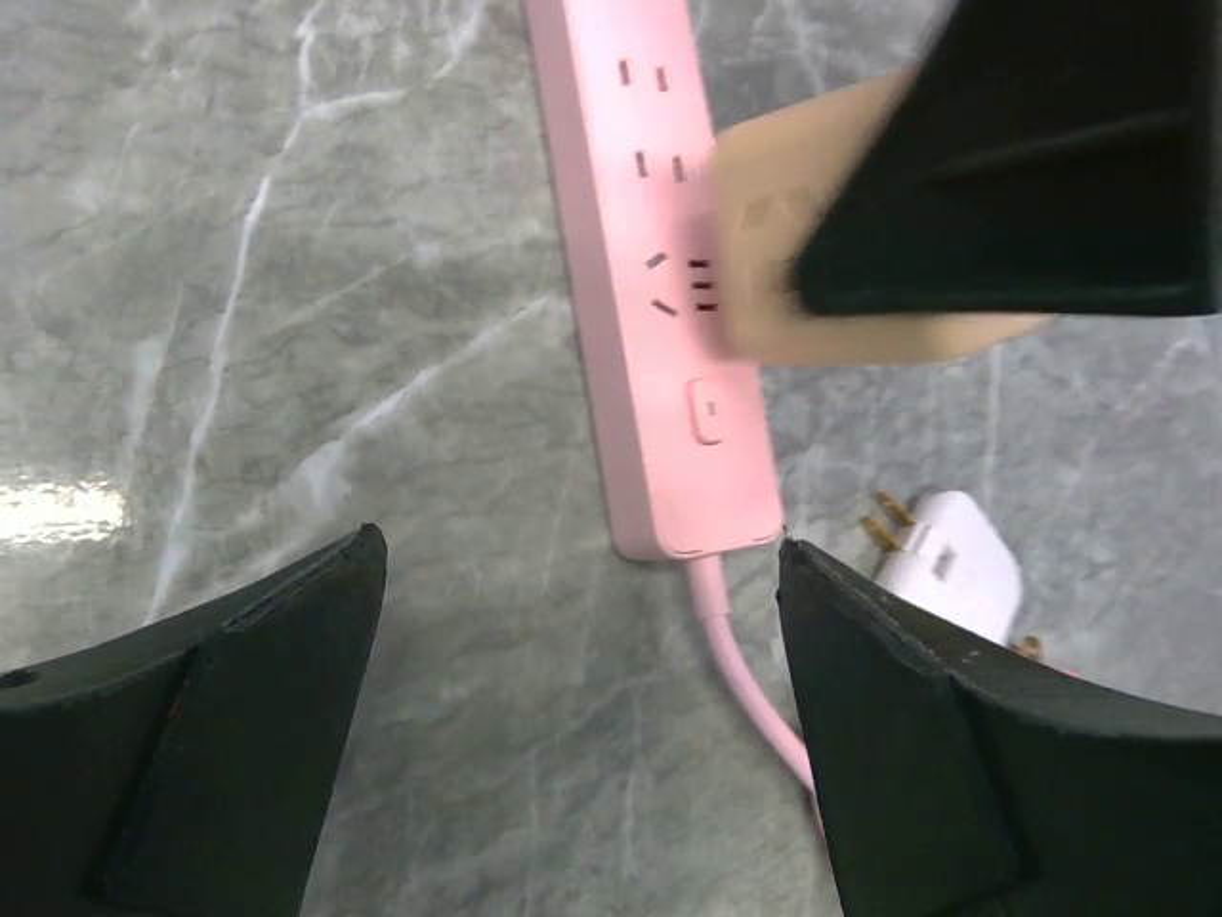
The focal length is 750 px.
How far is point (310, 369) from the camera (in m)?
0.178
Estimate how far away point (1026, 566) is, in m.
0.320
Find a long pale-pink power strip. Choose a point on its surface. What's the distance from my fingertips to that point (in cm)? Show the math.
Where the fingertips would meet: at (578, 552), depth ≈ 14.9 cm
Long pale-pink power strip: at (680, 419), depth ≈ 20.0 cm
Forward = object depth − fingertip depth = 20.0 − 14.9 = 5.1 cm
Right of the fingertips ≈ 2.5 cm
Down from the fingertips ≈ -2.9 cm
Total distance = √(forward² + right² + down²) = √(5.1² + 2.5² + (-2.9)²) = 6.4 cm
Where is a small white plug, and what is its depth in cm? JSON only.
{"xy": [948, 562], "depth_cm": 26.8}
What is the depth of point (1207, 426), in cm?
44.5
